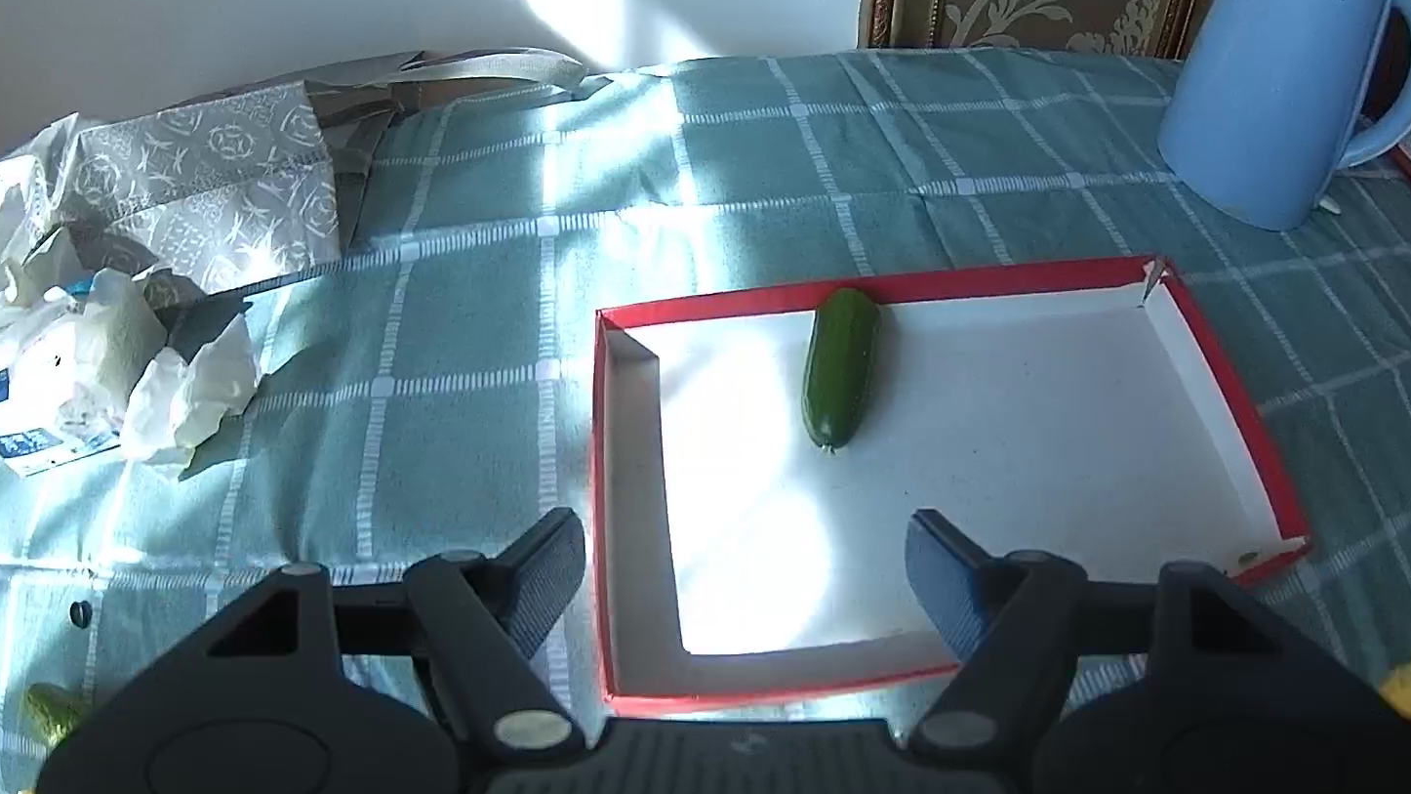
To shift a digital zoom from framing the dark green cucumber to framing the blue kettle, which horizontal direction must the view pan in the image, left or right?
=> right
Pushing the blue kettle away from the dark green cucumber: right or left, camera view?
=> right
